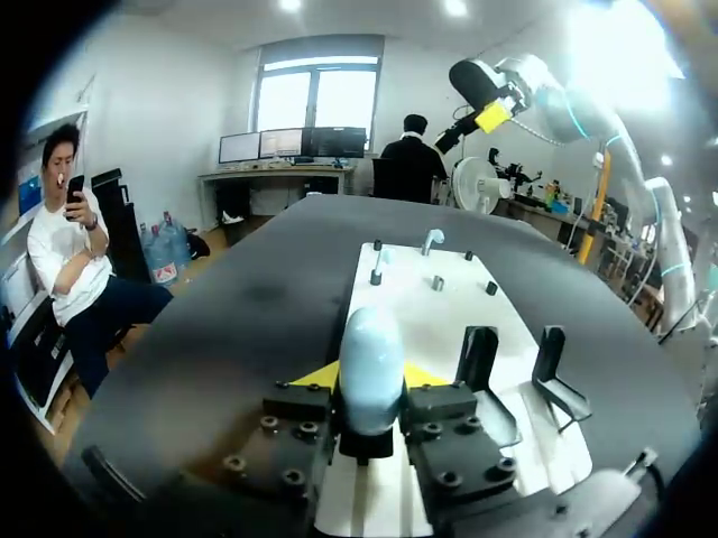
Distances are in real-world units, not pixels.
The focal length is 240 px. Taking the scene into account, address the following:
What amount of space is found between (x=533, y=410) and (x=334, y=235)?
0.324m

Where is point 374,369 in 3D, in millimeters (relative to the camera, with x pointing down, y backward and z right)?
(31, -72, 1)

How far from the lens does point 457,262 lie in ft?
0.918

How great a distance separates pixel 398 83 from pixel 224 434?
124.35 inches

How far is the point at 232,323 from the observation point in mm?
165

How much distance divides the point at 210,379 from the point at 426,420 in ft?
0.436

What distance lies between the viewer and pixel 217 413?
0.097 m

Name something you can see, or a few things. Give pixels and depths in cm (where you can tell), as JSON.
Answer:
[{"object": "earbud case", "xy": [370, 349]}, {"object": "white board", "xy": [449, 308], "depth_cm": 19.4}, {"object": "small earbuds", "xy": [429, 238], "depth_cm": 27.8}]

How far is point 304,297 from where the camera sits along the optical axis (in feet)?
0.681

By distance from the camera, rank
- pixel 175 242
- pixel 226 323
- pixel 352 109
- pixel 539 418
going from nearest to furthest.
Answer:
pixel 539 418 < pixel 226 323 < pixel 175 242 < pixel 352 109

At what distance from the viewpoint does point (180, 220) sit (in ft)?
6.098

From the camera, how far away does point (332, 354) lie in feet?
0.500

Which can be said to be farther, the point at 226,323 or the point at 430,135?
the point at 430,135

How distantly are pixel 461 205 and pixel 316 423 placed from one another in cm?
120.3

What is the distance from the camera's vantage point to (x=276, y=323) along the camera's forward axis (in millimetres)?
173

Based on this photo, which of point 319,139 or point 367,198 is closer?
point 367,198

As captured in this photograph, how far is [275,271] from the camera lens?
0.243 metres

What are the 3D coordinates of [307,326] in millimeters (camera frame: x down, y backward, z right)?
(40, -174, -47)
